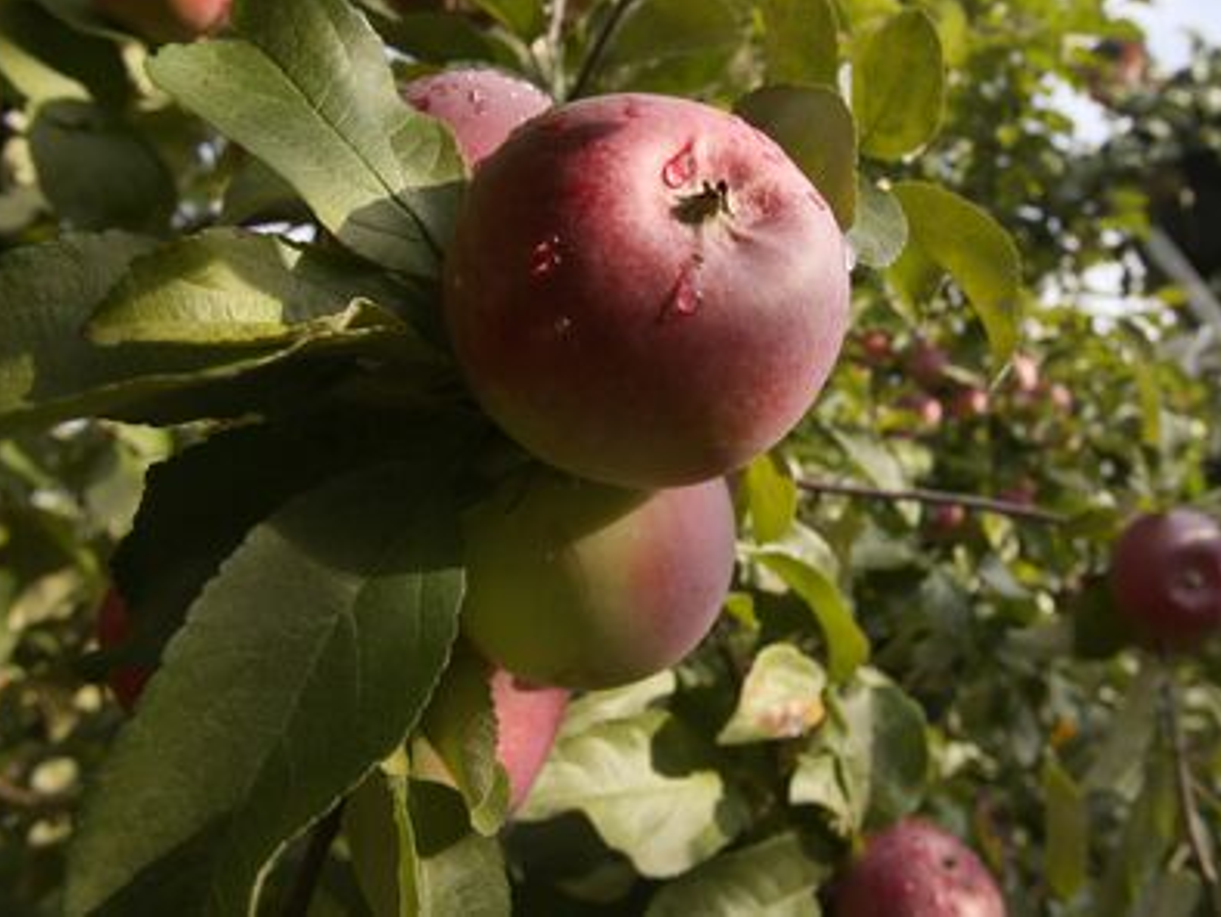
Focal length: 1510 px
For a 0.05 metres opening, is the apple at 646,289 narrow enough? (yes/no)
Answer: No.
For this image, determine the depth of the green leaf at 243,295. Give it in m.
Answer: The distance from the camera to the green leaf at 243,295 comes out to 0.283 metres.
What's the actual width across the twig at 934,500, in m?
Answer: Edge to edge, the twig at 934,500 spans 0.005 metres.
